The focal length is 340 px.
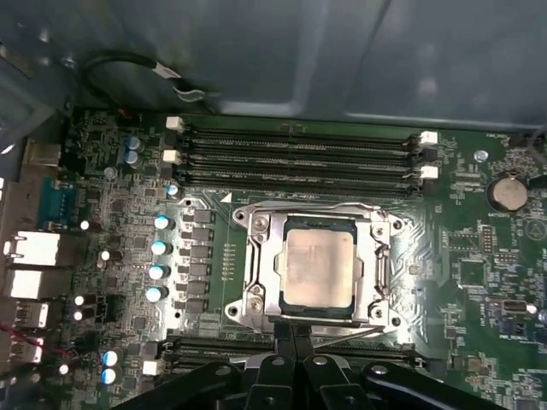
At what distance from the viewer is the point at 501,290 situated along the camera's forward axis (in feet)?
0.646

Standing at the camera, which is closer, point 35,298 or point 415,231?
point 35,298

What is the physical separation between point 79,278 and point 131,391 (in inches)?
2.78

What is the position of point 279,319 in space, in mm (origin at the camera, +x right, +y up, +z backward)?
(4, -62, -190)

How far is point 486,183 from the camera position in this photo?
206 mm

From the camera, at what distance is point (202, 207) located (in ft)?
0.668

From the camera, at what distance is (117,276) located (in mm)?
198

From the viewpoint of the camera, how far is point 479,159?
0.207 m

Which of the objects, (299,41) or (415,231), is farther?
(415,231)

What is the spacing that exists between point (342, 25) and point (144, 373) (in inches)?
7.31

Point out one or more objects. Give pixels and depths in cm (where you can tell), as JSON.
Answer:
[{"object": "green motherboard", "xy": [479, 283], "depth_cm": 19.8}, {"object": "thin wire lever", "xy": [357, 335]}]

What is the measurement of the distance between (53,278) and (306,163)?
0.509 ft

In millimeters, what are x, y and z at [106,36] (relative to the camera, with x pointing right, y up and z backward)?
(-72, 75, -146)

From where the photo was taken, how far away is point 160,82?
0.597ft

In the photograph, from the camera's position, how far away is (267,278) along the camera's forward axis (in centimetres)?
19.2

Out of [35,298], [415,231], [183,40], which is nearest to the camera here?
[183,40]

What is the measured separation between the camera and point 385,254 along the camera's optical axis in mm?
193

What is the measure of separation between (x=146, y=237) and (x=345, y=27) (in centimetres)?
15.2
